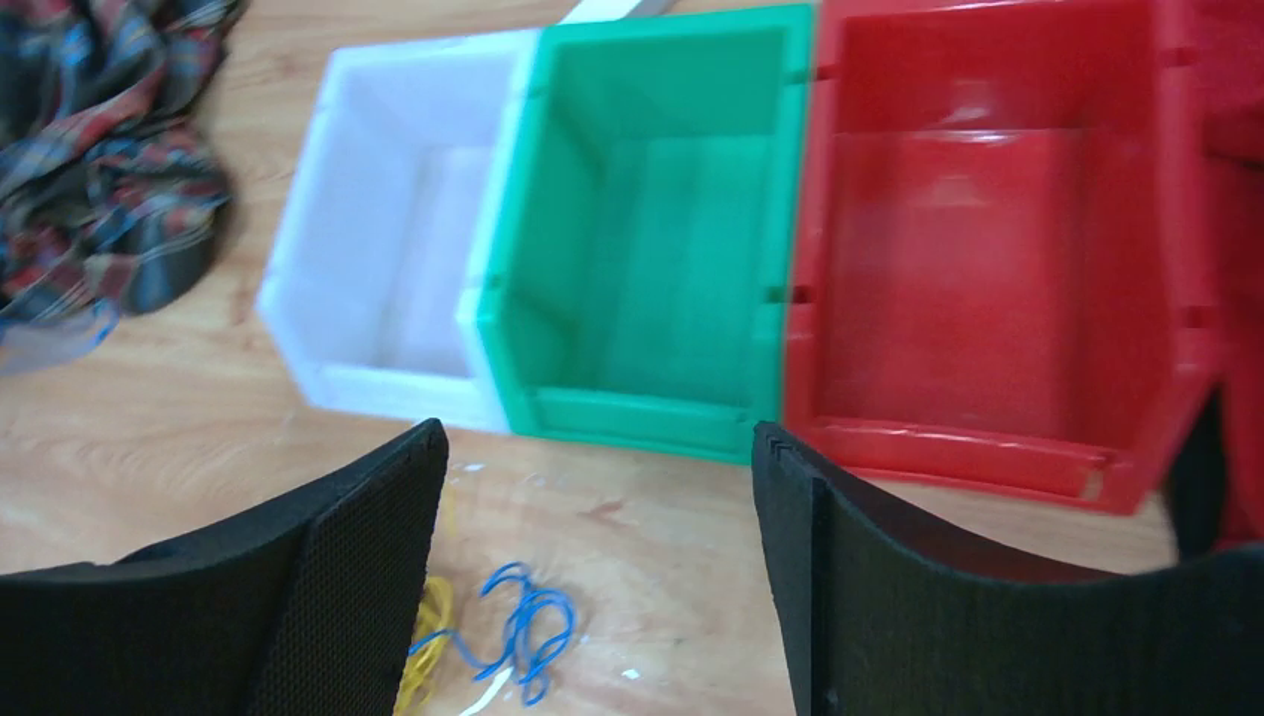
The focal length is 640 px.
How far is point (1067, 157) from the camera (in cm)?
28.0
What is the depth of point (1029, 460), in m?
0.220
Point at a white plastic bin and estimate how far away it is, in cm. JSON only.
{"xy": [388, 220], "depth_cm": 36.7}
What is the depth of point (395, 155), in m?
0.367
